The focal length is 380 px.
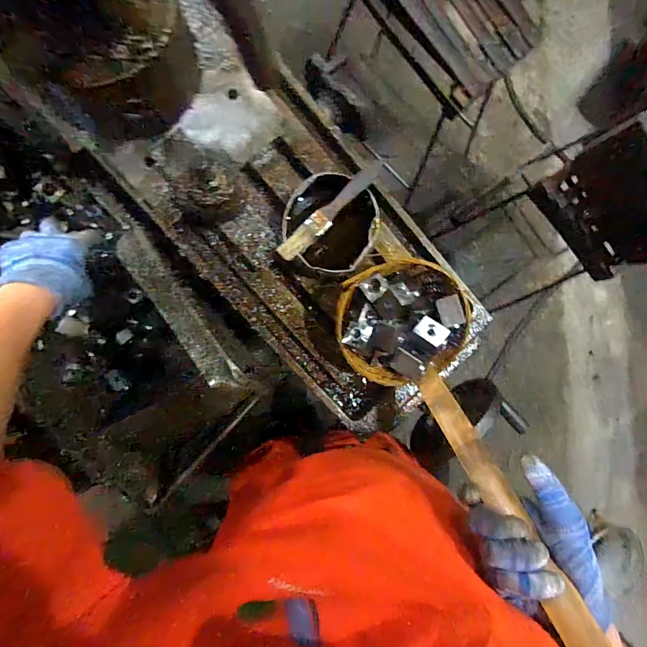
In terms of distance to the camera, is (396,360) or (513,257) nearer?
(396,360)

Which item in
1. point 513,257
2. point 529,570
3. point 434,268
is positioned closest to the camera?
point 529,570

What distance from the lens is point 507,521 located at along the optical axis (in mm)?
283

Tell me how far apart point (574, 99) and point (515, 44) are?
0.95 metres

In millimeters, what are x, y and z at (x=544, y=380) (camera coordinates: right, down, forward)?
(886, 228, 1443)

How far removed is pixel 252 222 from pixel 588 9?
6.458ft

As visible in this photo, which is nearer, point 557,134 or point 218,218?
point 218,218

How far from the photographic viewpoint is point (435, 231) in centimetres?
140.0

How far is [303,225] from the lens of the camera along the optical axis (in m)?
0.42

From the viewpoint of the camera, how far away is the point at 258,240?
18.96 inches

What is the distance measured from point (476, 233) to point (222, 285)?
1155 mm

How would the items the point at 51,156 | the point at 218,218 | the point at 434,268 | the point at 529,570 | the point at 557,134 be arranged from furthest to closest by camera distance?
the point at 557,134
the point at 51,156
the point at 218,218
the point at 434,268
the point at 529,570

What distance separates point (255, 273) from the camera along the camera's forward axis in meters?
0.47

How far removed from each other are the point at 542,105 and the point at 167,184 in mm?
1682

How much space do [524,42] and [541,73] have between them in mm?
889

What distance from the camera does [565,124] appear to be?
1.49 meters

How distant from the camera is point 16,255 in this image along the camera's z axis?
0.46 metres

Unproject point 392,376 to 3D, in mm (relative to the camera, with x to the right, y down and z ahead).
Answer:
(79, 60, 425)

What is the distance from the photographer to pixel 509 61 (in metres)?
0.80

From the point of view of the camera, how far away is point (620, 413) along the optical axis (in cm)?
141.9

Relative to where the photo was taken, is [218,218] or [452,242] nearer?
[218,218]

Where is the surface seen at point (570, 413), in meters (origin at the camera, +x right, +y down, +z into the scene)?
(1.011, 0.369, 1.458)

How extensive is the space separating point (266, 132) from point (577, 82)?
164.8 cm
